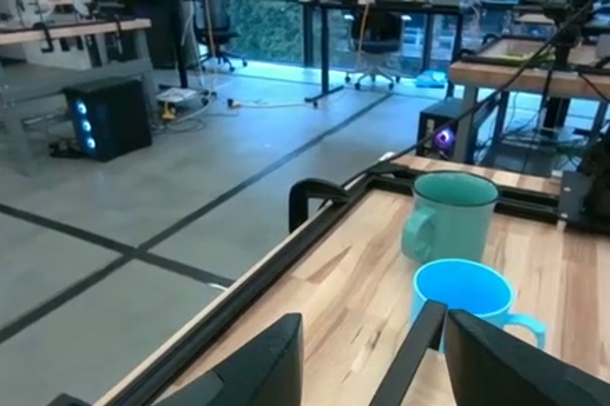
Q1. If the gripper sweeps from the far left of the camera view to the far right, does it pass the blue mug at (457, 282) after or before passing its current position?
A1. after

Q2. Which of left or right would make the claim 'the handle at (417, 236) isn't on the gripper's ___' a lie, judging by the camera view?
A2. right

